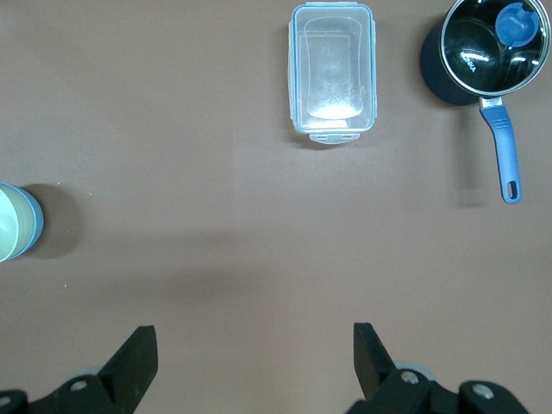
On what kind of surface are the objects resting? The objects are resting on a plain, smooth, greyish-beige surface.
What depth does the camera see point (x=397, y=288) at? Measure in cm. 62.6 cm.
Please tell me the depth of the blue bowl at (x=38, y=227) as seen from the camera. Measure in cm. 56.3 cm.
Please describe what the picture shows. The picture shows a clear rectangular container with a lid, a dark blue lidded saucepan and blue and pale green round dishware on a plain surface, with two black gripper fingers at the bottom edge.
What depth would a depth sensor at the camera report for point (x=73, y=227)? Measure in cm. 60.6 cm.
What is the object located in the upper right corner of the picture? A saucepan with a clear lid
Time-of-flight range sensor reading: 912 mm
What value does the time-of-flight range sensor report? 912 mm
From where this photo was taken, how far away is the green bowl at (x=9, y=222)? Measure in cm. 51.9 cm.
